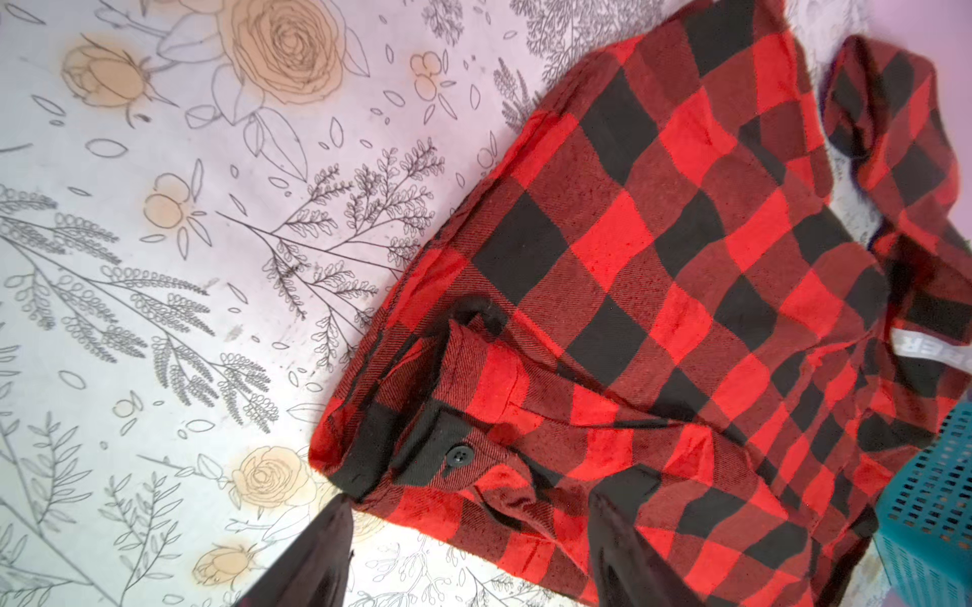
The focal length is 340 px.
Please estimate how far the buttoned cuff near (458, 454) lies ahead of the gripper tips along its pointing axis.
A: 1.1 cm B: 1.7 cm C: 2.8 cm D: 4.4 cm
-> D: 4.4 cm
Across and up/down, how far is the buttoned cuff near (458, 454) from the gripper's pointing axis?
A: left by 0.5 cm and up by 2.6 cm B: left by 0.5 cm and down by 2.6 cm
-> B: left by 0.5 cm and down by 2.6 cm
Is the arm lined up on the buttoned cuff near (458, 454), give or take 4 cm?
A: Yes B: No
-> A: Yes
